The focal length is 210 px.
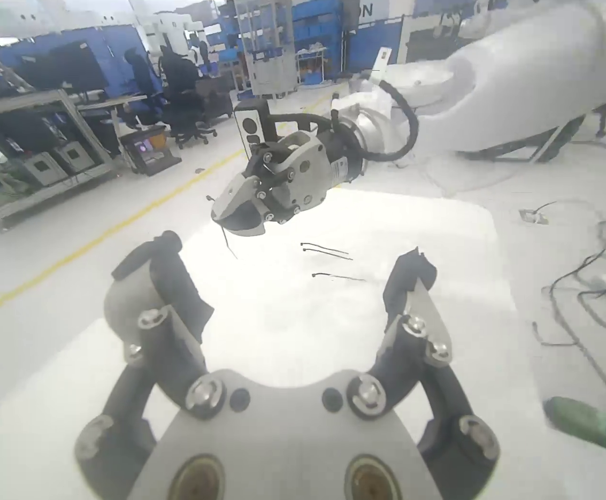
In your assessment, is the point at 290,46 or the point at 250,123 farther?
the point at 290,46

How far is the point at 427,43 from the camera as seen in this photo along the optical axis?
2145mm

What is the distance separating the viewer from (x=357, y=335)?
0.307m

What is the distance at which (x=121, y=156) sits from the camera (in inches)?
105.53

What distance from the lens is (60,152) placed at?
6.930ft

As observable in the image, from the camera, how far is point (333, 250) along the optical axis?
1.417 feet

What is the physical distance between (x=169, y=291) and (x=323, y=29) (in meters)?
6.938

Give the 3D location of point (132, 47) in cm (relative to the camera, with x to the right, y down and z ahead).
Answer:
(-259.0, -305.7, 305.3)

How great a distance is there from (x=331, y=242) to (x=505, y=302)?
10.92 inches

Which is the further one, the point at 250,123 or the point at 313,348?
the point at 313,348

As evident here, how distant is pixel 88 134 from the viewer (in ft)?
7.331

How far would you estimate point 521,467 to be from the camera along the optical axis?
21.1cm

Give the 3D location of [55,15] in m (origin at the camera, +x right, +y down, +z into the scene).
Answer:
(-3.816, -3.606, 3.017)

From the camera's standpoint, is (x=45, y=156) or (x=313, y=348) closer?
(x=313, y=348)

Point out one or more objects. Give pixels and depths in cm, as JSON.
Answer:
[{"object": "grey metal workbench", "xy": [87, 133], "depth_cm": 222.0}]

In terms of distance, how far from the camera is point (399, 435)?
2.18 inches

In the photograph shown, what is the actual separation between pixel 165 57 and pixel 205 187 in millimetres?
2472

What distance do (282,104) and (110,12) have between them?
314.2 cm
